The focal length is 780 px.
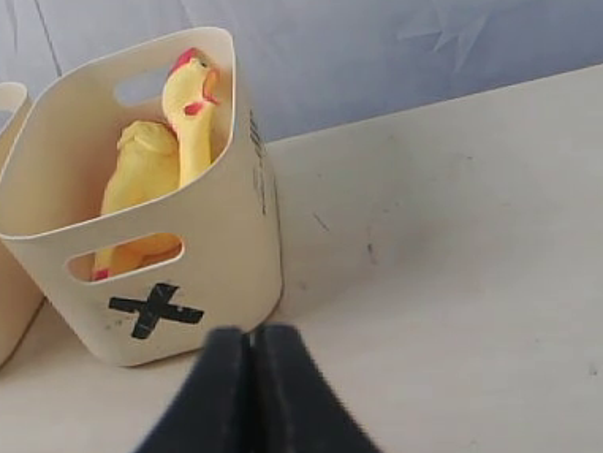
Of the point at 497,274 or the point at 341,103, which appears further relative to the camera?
the point at 341,103

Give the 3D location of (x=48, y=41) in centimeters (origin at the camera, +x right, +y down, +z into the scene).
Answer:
(-29.1, -21.2, 87.3)

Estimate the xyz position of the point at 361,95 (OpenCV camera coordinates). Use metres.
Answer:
(0.068, -0.148, 0.880)

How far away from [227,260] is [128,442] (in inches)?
5.38

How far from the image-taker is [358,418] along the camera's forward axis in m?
0.48

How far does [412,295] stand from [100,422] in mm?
233

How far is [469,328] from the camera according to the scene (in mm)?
512

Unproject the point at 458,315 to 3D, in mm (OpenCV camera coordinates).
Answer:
(102, 58, 523)

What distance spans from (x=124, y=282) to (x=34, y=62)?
19.43 inches

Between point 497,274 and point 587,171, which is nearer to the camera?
point 497,274

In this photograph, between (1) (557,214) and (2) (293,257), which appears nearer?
(1) (557,214)

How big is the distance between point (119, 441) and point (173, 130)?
273 mm

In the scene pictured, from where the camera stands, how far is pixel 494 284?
536 mm

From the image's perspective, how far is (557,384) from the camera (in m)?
0.46

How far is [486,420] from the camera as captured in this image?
459 millimetres

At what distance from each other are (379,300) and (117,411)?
0.20 meters

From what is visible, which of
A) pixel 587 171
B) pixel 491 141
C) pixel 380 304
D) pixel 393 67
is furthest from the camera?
pixel 393 67

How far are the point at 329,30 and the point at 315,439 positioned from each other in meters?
0.78

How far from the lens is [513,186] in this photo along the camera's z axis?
0.60m

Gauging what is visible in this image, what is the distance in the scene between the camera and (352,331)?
0.54 meters

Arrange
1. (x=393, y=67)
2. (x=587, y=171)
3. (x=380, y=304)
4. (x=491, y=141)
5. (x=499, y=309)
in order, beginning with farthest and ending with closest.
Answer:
(x=393, y=67) > (x=491, y=141) > (x=587, y=171) > (x=380, y=304) > (x=499, y=309)

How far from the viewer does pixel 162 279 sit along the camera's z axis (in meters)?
0.51

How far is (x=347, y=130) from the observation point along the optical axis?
0.74 m
